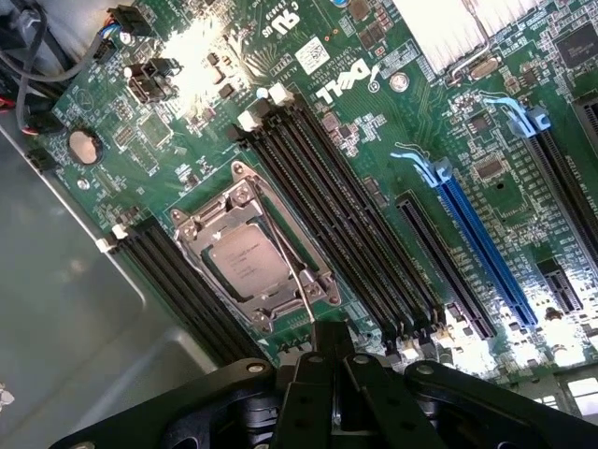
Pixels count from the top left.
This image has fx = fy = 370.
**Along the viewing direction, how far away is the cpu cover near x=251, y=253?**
0.213 meters.

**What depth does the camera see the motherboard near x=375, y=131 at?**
0.174 meters.

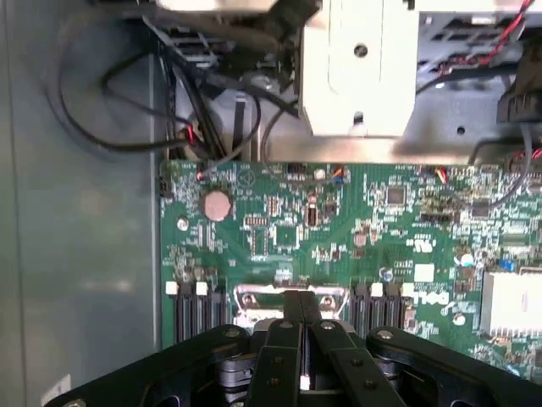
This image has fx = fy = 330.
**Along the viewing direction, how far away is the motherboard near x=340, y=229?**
0.229 meters.

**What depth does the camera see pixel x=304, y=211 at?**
0.229 meters.

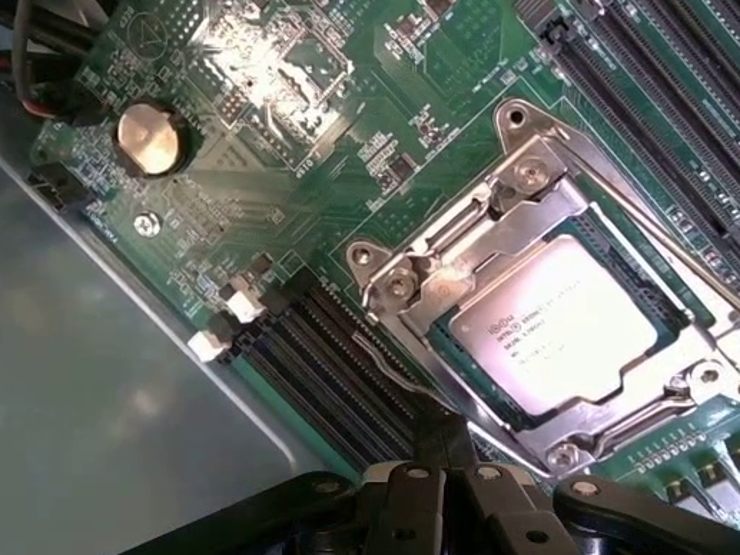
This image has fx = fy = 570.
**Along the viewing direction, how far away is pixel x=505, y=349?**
0.150 meters.

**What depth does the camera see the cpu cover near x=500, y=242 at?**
0.140 meters.

